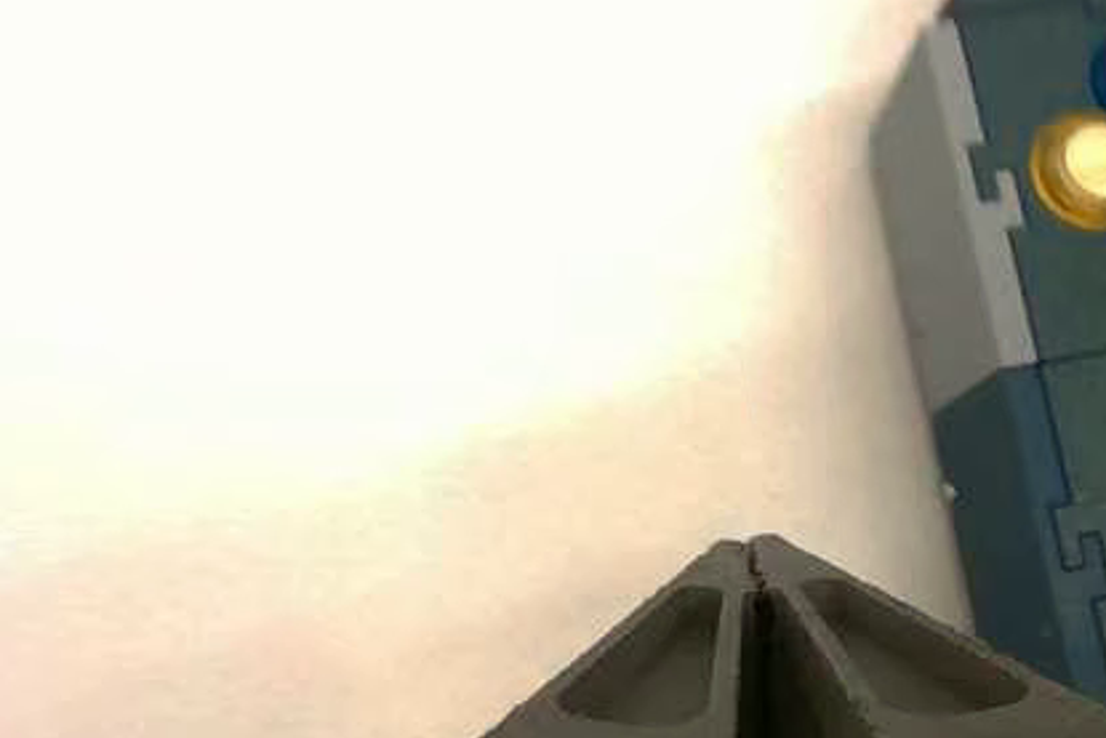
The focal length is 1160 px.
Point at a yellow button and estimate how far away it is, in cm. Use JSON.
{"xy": [1088, 155], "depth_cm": 29.7}
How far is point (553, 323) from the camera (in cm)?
37.5
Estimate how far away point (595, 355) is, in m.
0.374
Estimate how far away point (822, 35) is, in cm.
39.6
